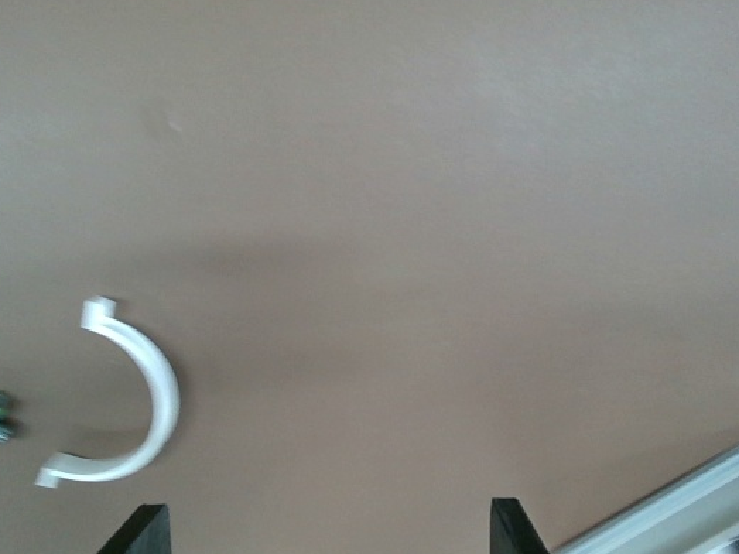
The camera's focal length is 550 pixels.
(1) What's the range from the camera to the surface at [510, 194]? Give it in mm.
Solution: 481 mm
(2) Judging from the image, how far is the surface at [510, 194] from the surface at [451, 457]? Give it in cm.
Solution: 25.7 cm
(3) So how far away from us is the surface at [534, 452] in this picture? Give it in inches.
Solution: 20.8 in
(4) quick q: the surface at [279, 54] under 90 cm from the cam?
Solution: Yes
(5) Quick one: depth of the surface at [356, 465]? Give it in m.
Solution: 0.531 m
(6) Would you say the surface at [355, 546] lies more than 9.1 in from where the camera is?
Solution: Yes
